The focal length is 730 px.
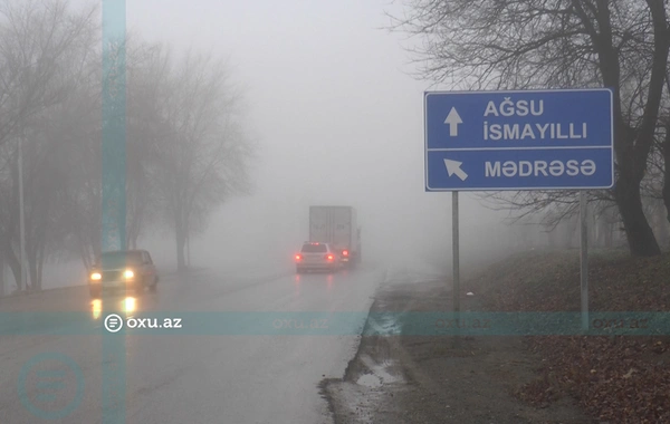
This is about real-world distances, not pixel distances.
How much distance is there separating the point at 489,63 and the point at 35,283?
28.6 m

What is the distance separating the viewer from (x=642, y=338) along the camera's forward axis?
9.86 metres

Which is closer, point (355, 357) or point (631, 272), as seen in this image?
point (355, 357)

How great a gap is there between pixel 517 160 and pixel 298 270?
89.9 ft

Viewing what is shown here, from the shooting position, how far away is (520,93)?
37.7ft

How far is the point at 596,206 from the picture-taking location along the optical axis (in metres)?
22.5

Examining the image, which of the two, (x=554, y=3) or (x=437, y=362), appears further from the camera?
(x=554, y=3)

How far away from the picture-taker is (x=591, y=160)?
1141 centimetres

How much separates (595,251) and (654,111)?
7637 millimetres

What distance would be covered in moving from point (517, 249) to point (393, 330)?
31599 millimetres

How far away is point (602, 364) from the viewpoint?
9250 millimetres

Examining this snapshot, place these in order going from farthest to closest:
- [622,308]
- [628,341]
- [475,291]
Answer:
1. [475,291]
2. [622,308]
3. [628,341]

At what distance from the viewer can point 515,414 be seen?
7.64 m

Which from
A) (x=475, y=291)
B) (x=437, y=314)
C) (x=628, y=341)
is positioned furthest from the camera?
(x=475, y=291)

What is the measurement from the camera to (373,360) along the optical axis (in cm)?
1118

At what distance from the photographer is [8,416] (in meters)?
7.61

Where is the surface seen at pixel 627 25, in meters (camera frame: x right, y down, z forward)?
(6.07, -3.89, 15.24)

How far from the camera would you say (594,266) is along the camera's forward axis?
16.6m

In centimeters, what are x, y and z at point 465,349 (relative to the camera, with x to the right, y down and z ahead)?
(206, 218, 1161)

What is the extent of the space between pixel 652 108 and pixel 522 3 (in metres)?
3.28

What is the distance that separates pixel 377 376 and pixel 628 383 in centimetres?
329

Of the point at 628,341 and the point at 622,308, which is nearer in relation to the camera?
the point at 628,341

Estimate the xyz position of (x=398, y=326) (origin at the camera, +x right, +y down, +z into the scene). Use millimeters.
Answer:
(1307, 2371, 15188)
